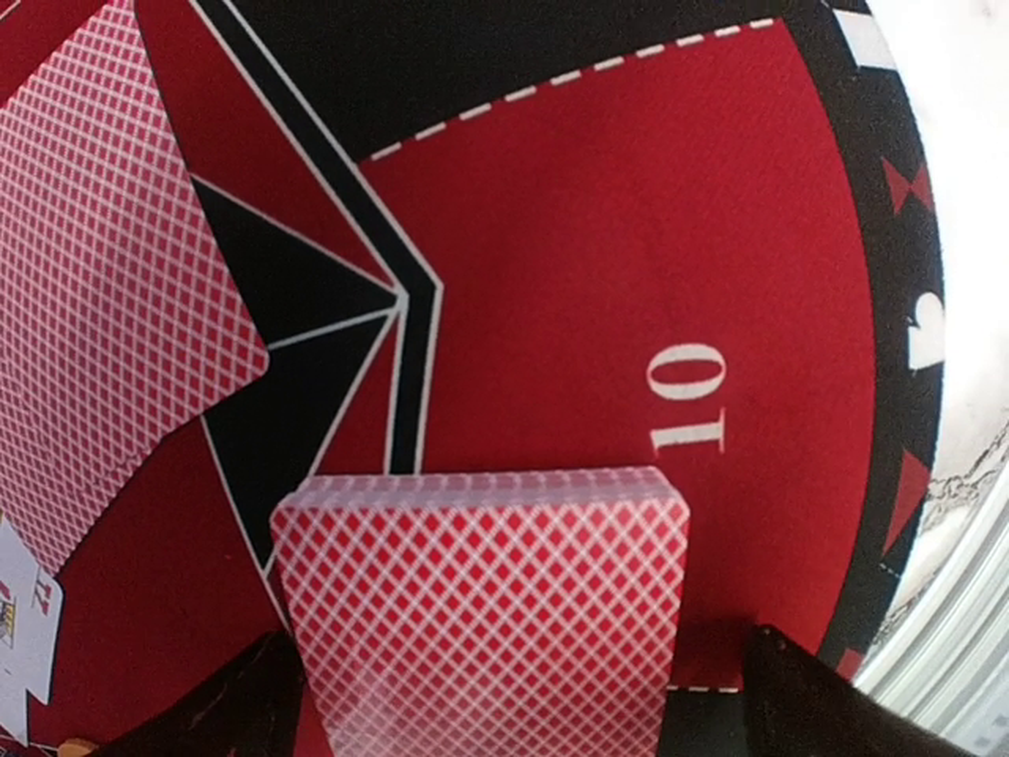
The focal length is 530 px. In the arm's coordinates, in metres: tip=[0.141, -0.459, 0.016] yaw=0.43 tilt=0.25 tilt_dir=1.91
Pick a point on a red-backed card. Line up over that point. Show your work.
Red-backed card: pixel (484, 614)
Where the gripper would land: (519, 666)
Offset right in the picture ≈ -0.006 m
Offset up in the picture ≈ 0.021 m
Picture right, in the arm's axes = (cos(yaw), sin(yaw)) = (cos(0.43), sin(0.43)) = (0.909, 0.417)
Picture up, in the arm's axes = (-sin(yaw), cos(yaw)) = (-0.417, 0.909)
Move = offset right × picture right + offset up × picture up = -0.006 × (0.909, 0.417) + 0.021 × (-0.417, 0.909) = (-0.014, 0.017) m
Goal = tip + move = (0.141, -0.459) + (-0.014, 0.017) = (0.127, -0.442) m
Length of the move = √((-0.014)² + 0.017²) = 0.022 m
Lined up before moving (within 0.02 m)? 0.022 ≥ 0.02, so no
